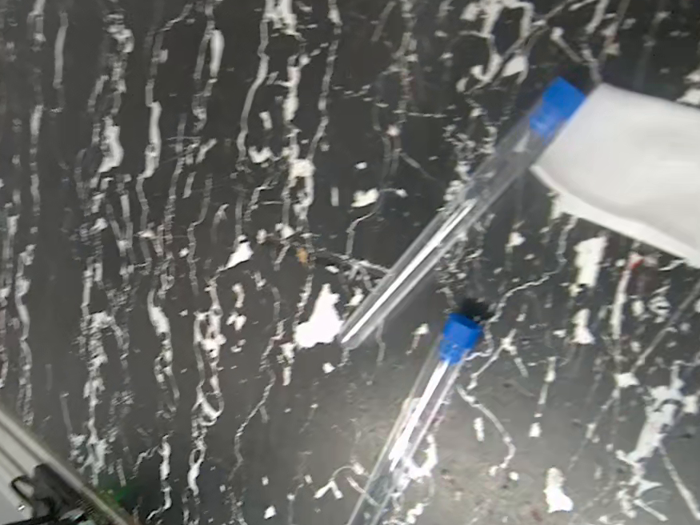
Is distance camera to the point at 172,258 smaller than 92 cm? Answer: Yep.
The point at 215,298 is how far from the camera? Answer: 36.9 cm.
Distance from the point at 135,316 to the point at 418,86? Answer: 27.5 cm.
